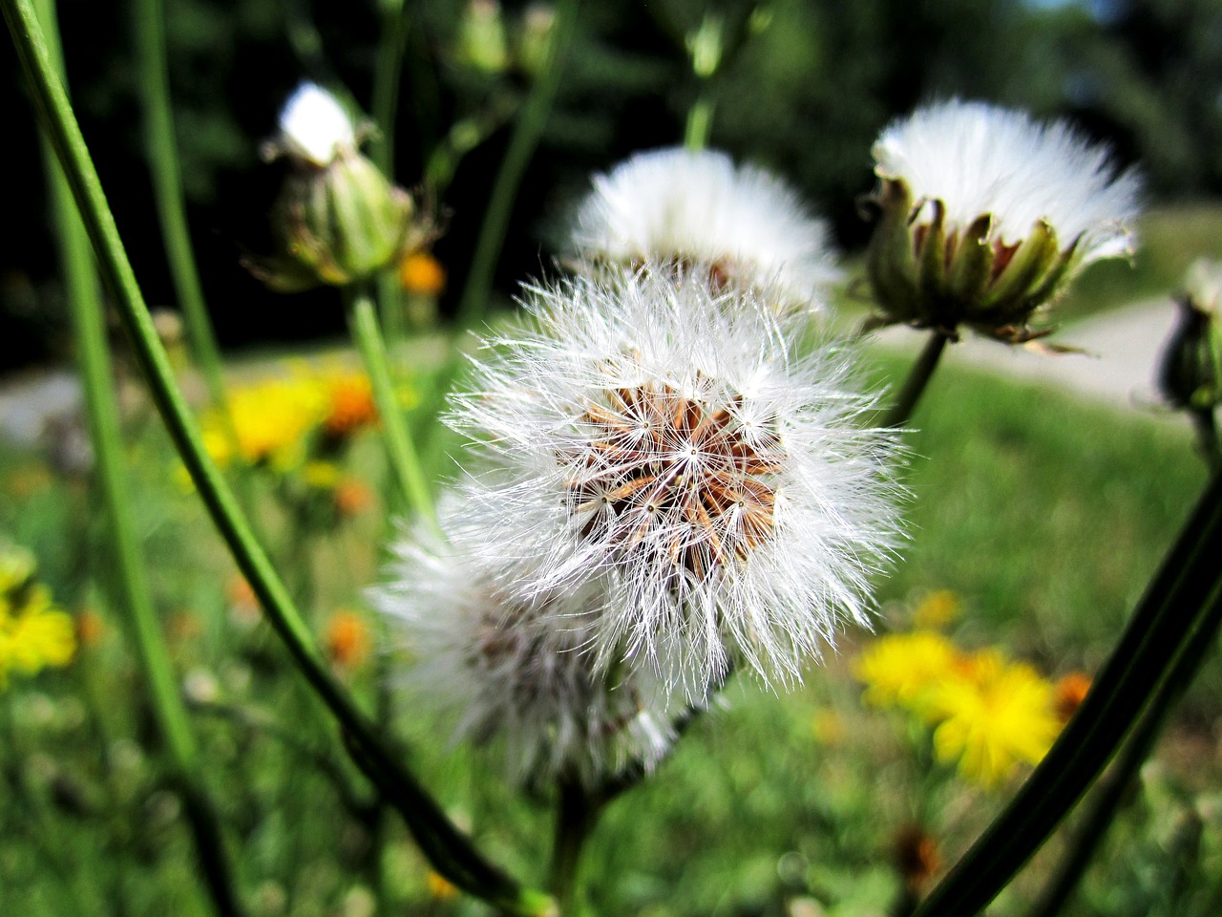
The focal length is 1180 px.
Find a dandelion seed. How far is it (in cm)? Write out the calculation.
Location: (681, 476)
Endpoints: (497, 340), (864, 611)
Size in the image = sqrt((864 - 497)**2 + (611 - 340)**2) = 456 px
Real size ~ 3.2 cm
Depth = focal length * real size / size in the image = 1180 * 3.2 / 456 = 8.3 cm
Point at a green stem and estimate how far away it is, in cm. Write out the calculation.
Location: (389, 405)
Endpoints: (349, 287), (432, 527)
Size in the image = sqrt((432 - 349)**2 + (527 - 287)**2) = 254 px
Real size ~ 2.2 cm
Depth = focal length * real size / size in the image = 1180 * 2.2 / 254 = 10.2 cm
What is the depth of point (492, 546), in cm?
7.8
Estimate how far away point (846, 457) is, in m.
0.083
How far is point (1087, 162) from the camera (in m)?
0.091
